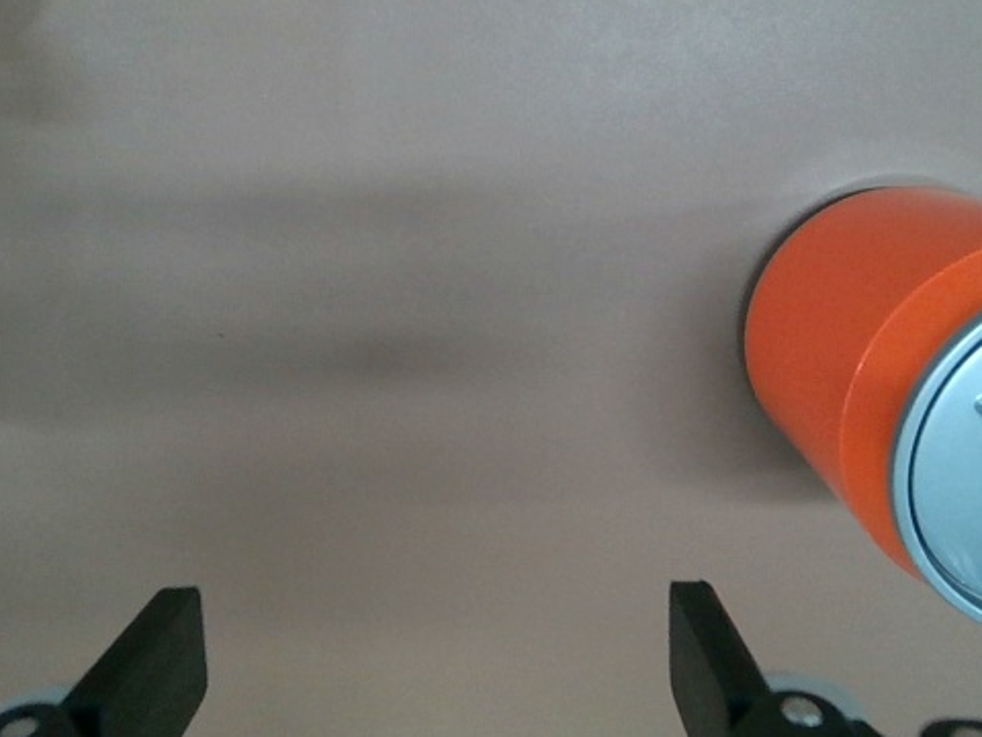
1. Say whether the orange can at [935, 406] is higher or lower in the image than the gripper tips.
higher
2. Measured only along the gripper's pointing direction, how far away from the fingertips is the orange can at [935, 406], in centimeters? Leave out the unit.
15.0
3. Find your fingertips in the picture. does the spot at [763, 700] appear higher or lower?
lower
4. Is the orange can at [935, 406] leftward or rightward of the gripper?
right
